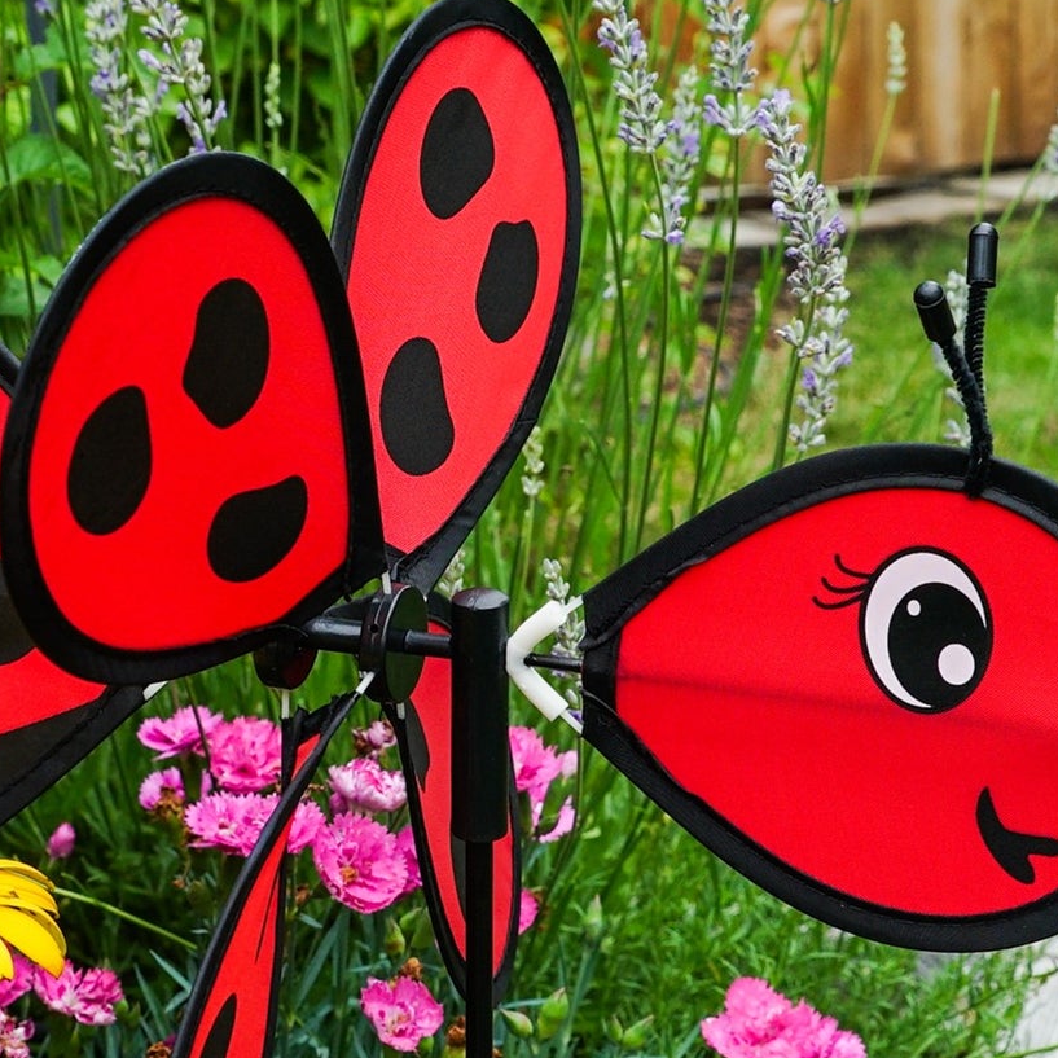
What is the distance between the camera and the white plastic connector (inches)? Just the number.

26.8

